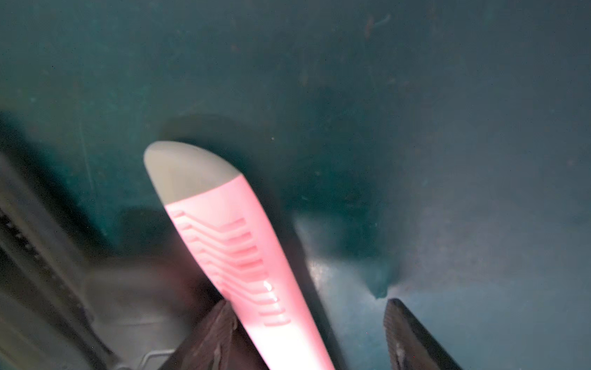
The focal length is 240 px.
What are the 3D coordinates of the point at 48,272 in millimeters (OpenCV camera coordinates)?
(-101, 33, 100)

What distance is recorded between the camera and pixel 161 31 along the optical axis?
84mm

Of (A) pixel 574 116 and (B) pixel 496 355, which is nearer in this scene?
(A) pixel 574 116

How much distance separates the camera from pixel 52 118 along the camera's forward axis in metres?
0.096

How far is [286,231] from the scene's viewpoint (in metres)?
0.100

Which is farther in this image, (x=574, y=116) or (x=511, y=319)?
(x=511, y=319)

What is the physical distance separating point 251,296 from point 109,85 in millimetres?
91

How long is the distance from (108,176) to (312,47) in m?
0.096

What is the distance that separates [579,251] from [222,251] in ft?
0.458

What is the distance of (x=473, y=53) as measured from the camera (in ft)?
0.253

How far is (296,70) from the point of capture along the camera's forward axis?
0.083 meters

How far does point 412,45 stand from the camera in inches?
3.07

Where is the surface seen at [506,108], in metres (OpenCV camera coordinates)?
(0.074, -0.025, 0.080)

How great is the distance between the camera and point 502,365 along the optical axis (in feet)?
0.356

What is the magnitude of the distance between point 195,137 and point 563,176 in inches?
5.48

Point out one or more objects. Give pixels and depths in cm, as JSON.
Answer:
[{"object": "pink art knife", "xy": [230, 240], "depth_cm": 8.3}]

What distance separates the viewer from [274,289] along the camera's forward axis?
0.087m
